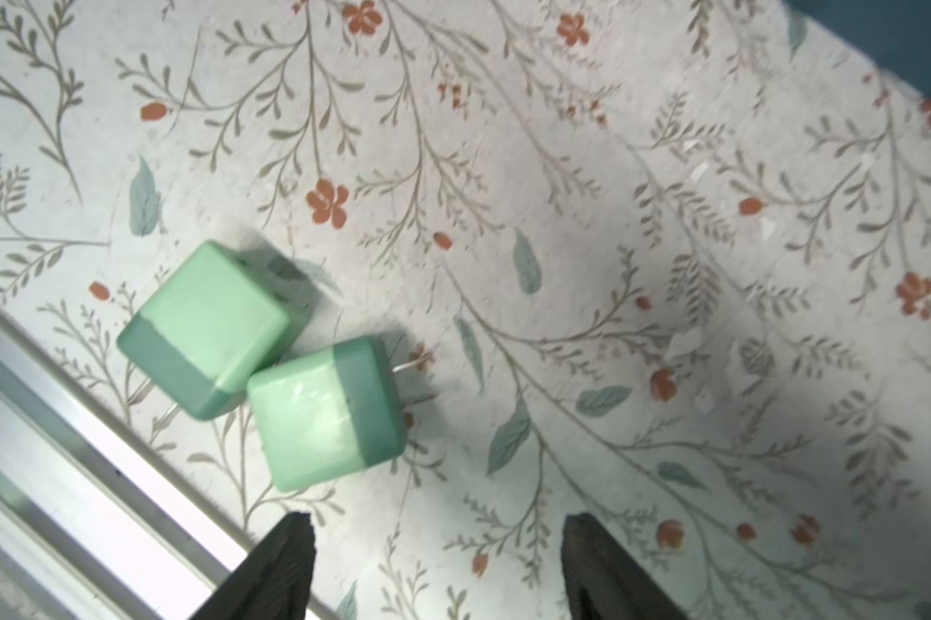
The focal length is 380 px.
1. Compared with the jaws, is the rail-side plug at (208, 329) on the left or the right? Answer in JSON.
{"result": "left"}
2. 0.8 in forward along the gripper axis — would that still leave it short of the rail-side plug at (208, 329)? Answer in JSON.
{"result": true}
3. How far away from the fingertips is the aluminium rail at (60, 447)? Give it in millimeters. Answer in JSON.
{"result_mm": 161}
